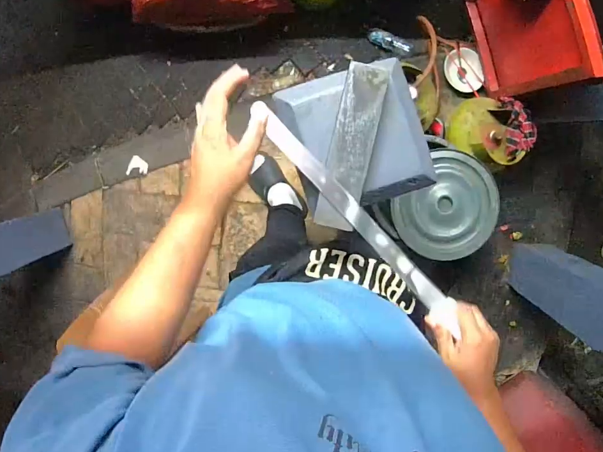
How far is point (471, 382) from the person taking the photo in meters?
0.459

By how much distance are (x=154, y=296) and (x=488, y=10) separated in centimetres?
122.9

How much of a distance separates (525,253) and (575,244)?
1.565 ft

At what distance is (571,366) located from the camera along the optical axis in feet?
5.215

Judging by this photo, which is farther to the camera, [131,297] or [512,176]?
[512,176]

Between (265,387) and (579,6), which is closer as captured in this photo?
(265,387)

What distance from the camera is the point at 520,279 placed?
51.60 inches

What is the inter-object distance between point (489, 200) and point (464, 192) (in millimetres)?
76

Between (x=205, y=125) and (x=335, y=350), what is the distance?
276mm

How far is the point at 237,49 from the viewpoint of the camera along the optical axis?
4.936 feet

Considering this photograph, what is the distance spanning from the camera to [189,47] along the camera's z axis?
150.4 centimetres

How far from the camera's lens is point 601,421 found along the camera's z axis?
111.4cm

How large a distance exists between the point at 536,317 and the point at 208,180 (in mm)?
1713

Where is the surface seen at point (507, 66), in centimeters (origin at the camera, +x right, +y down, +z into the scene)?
(61.5, -46.4, 98.5)

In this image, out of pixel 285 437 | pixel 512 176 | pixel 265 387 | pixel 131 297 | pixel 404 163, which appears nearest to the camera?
pixel 285 437

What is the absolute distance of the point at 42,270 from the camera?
4.885 ft

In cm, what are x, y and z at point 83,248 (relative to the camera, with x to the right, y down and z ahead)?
(-90.6, 10.9, 145.7)

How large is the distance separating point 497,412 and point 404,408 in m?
0.276

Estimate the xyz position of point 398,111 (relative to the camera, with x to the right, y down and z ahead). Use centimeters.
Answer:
(12.0, -14.1, 46.2)

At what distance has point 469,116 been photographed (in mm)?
1120

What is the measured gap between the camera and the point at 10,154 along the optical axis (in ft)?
5.617

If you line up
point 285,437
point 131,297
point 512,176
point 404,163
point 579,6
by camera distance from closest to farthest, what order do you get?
point 285,437 → point 131,297 → point 404,163 → point 579,6 → point 512,176

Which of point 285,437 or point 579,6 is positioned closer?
point 285,437
